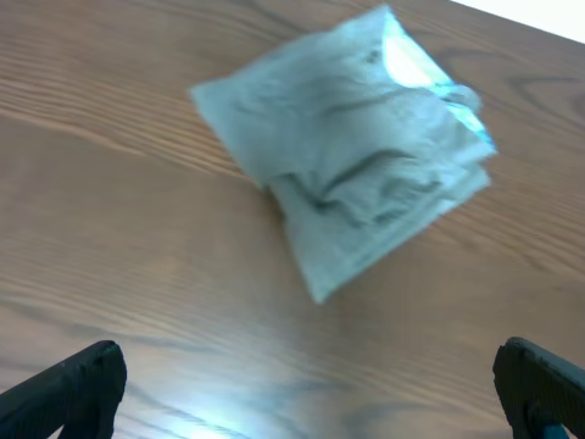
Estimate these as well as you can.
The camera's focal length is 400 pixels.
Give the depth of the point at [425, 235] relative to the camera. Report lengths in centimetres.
approx. 46.4 cm
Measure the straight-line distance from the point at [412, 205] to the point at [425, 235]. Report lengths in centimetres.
approx. 4.8 cm
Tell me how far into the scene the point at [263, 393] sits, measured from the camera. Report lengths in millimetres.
approx. 409 mm
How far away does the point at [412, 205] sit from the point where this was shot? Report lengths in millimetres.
approx. 442 mm
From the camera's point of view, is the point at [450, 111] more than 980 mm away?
no
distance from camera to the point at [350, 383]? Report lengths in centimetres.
approx. 41.7 cm
